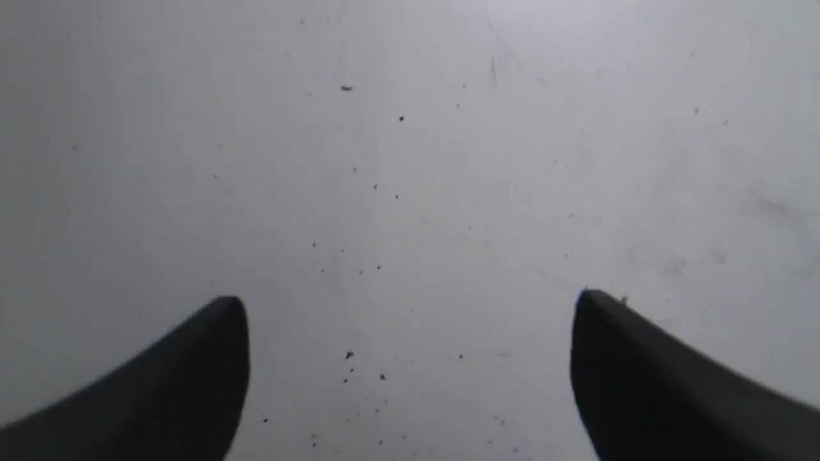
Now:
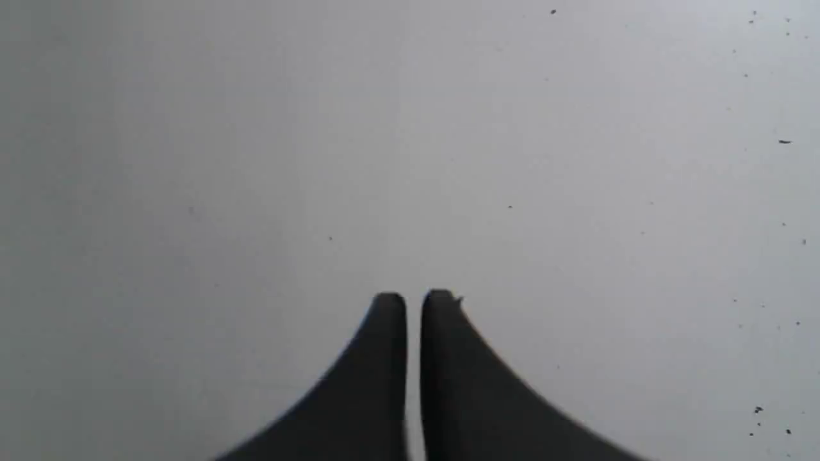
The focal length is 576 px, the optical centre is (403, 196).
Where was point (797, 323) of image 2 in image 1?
[376, 268]
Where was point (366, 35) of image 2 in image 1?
out of view
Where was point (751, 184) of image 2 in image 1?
[317, 128]
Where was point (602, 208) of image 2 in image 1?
[171, 149]
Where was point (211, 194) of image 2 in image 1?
out of view
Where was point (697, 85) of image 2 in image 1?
[254, 26]
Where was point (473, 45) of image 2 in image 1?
out of view
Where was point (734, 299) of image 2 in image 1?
[312, 244]
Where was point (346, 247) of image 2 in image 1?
out of view
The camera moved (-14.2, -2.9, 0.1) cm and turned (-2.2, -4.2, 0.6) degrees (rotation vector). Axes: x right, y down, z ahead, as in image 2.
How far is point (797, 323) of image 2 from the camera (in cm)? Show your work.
Same point in image 1: (376, 268)
Lens distortion: small
Without the rotation = (376, 268) rotated by (2.2, 4.2, -0.6) degrees = (419, 246)
Shift in x = 419 − 797 = -378 px
Pixels from centre = 419 − 403 = 16 px
Depth = (focal length × move right − pixels from centre × move ahead) / shift = (576 × (-14.2) − 16 × 0.1) / (-378) = (-8179.2 − 1.6) / (-378) = -8180.8 / (-378) = 21.6 cm
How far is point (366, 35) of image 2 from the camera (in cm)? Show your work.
Same point in image 1: out of view, so can't triangulate
Estimated depth ≈ 20.6 cm
